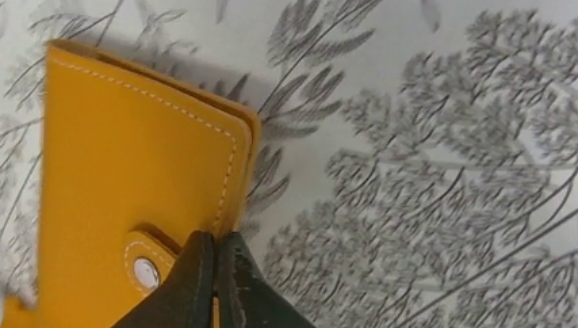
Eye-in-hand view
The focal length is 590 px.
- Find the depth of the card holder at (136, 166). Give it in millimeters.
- 166 millimeters
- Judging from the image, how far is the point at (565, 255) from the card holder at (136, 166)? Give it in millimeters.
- 111 millimeters
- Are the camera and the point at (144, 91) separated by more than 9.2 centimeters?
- Yes
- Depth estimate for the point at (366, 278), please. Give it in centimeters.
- 15.9 centimeters
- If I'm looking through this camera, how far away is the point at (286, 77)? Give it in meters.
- 0.152 meters
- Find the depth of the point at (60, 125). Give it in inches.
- 7.1 inches
